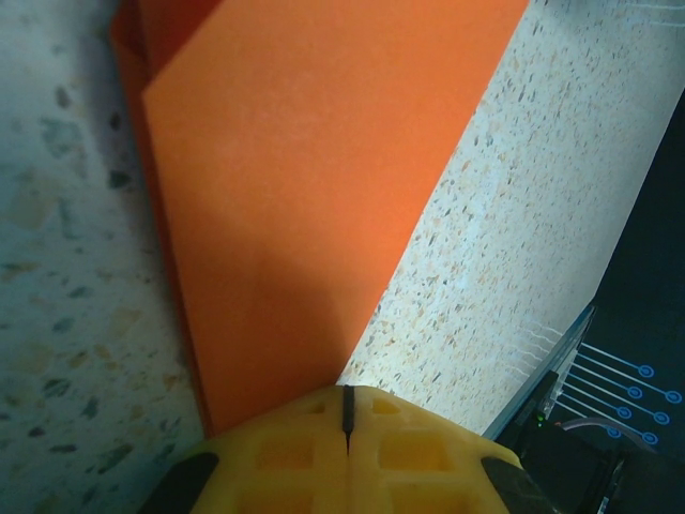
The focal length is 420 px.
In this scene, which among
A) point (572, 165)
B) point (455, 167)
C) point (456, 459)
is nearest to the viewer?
point (456, 459)

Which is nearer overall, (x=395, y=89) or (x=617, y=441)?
(x=395, y=89)

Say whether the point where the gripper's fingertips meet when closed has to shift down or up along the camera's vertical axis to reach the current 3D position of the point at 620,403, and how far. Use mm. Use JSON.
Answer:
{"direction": "down", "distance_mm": 181}

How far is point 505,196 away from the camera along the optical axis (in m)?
0.136

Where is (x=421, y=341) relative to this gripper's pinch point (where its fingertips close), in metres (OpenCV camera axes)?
(0.022, -0.009, 0.032)

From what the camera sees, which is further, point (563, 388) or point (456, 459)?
point (563, 388)

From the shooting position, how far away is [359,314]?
0.280 feet

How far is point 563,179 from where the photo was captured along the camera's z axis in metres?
0.188

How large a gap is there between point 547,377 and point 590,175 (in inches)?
10.61

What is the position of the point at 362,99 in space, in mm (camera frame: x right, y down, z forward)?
(3, -23, 60)

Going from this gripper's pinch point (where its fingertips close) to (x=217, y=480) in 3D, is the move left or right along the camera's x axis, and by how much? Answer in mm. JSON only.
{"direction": "left", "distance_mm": 18}

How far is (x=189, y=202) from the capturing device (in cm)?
4.7

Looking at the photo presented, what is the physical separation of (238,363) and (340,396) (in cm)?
2.7

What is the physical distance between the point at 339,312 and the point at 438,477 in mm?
33

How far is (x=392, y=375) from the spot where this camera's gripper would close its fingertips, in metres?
0.028

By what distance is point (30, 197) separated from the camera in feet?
0.124

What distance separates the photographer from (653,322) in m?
0.565

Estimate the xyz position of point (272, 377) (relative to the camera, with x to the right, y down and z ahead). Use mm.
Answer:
(-12, 21, 72)

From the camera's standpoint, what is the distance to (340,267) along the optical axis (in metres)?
0.074

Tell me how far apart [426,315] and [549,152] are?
0.085 meters

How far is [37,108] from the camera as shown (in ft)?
0.118

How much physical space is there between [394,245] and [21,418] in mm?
63

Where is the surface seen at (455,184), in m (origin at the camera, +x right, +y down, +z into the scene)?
(0.028, -0.018, 0.104)

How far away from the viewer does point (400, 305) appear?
10.6 cm

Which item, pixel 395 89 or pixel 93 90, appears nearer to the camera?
pixel 93 90

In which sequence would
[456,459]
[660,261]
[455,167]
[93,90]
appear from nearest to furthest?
1. [93,90]
2. [456,459]
3. [455,167]
4. [660,261]
